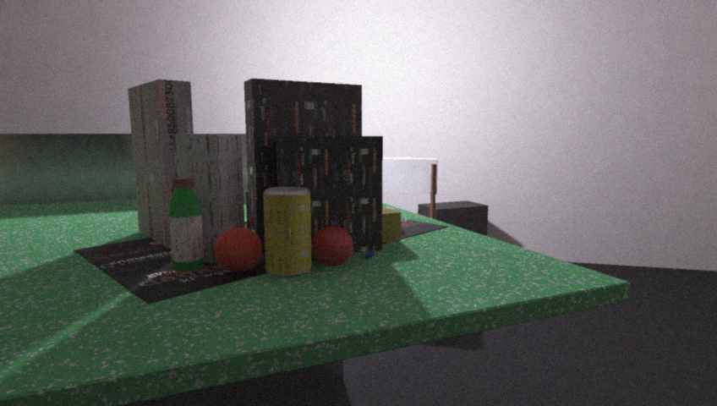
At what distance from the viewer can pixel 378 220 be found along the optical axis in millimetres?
758

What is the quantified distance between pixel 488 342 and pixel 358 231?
5.293ft

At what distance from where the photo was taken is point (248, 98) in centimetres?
74.0

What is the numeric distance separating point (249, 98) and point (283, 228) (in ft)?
0.830

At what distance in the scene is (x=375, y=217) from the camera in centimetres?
75.6

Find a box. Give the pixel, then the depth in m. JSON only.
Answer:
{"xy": [154, 149], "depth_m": 0.789}

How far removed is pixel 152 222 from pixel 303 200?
0.391 meters

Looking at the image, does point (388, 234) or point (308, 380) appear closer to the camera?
point (388, 234)

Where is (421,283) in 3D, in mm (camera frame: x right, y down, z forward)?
(86, 110, 604)

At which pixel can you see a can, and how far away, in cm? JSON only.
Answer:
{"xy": [287, 231], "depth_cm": 60.9}

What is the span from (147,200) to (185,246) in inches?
10.59

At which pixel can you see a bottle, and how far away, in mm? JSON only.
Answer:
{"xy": [185, 227], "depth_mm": 641}

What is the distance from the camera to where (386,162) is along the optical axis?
2493mm

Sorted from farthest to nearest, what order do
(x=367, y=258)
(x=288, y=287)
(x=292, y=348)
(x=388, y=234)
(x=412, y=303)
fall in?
1. (x=388, y=234)
2. (x=367, y=258)
3. (x=288, y=287)
4. (x=412, y=303)
5. (x=292, y=348)

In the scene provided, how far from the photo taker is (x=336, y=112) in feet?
2.592

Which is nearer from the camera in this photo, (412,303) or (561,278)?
(412,303)

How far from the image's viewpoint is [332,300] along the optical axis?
54.3cm

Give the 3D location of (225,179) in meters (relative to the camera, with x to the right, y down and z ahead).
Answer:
(-0.206, -0.036, 0.685)

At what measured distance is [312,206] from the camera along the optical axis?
28.20 inches

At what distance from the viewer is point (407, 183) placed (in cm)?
248.2
